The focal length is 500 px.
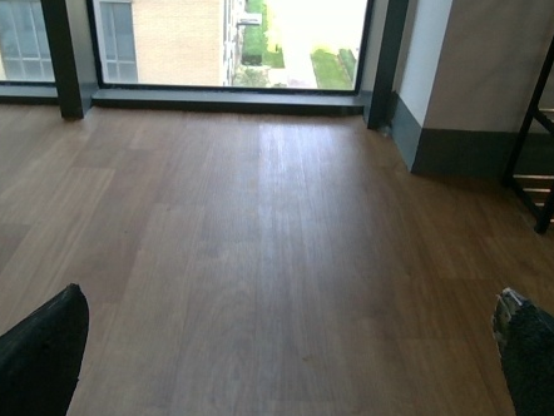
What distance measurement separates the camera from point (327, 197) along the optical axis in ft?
3.599

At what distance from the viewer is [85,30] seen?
56.85 inches

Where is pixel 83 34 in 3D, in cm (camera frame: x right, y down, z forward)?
(-57.4, -51.5, 142.7)

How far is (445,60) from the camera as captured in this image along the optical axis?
1109mm

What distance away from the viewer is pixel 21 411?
0.074m

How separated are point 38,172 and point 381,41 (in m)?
0.952

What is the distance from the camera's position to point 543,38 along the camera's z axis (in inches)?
41.99

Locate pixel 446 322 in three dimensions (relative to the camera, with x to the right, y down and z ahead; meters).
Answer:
(0.262, 0.177, 0.796)

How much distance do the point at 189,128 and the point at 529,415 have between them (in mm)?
1349

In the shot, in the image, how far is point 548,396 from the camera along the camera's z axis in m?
0.086

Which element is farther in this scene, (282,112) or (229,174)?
(282,112)

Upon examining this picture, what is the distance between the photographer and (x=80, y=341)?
0.093 meters

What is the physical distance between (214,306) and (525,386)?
72.4 centimetres

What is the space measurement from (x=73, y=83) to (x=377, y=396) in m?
1.218

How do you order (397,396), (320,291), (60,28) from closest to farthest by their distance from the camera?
(397,396)
(320,291)
(60,28)

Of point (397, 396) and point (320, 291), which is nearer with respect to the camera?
point (397, 396)

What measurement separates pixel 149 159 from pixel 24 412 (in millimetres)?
1173

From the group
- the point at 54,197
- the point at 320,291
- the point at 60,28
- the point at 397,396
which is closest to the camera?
the point at 397,396

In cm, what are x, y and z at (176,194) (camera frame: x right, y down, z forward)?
(-21.9, -2.9, 107.2)

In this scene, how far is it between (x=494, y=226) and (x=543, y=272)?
0.149 meters

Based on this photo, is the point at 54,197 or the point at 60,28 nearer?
the point at 54,197

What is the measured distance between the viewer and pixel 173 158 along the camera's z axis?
1219 millimetres

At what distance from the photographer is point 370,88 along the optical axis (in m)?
1.495
